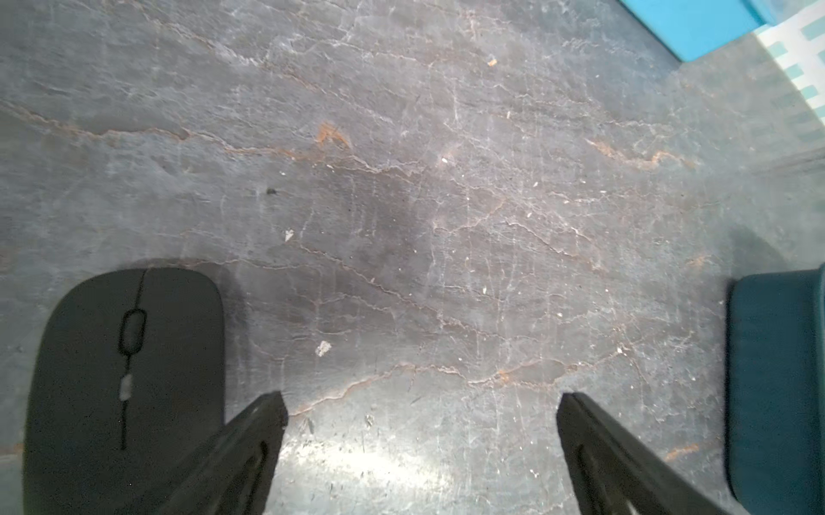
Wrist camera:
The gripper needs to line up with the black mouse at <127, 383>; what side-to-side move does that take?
10.6 centimeters to the left
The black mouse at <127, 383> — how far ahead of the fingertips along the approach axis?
1.1 centimeters
